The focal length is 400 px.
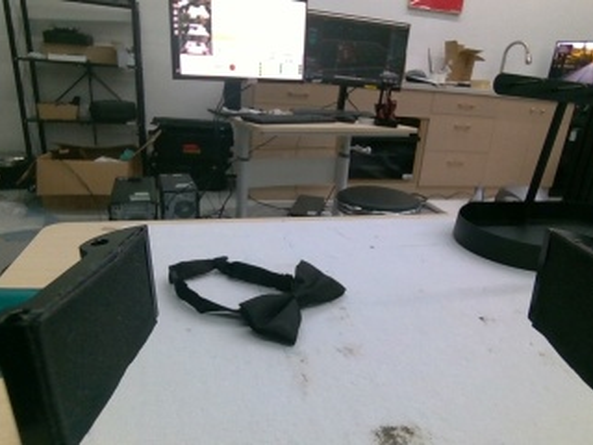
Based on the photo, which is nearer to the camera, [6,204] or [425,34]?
[6,204]

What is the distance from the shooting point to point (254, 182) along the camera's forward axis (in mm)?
2038

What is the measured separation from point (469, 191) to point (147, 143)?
246.2cm

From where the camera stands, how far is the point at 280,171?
207.8 centimetres

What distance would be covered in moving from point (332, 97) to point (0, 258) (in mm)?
2029

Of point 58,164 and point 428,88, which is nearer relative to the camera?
point 58,164

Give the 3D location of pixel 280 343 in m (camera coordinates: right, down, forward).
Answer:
(-0.011, 0.085, 0.280)

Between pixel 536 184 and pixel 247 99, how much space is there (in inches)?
92.43

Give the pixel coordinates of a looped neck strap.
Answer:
[256, 295]

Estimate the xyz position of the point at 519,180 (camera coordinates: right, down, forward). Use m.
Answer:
(1.865, -0.348, 3.317)

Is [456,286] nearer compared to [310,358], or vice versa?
[310,358]

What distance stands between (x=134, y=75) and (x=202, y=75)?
5.030 ft

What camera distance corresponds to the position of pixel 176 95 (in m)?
2.947

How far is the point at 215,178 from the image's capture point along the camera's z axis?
111.83 inches

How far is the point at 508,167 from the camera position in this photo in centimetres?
324.3

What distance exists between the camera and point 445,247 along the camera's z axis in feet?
1.548

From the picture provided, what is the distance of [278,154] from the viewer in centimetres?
270.7

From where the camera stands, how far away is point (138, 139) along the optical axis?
9.114ft
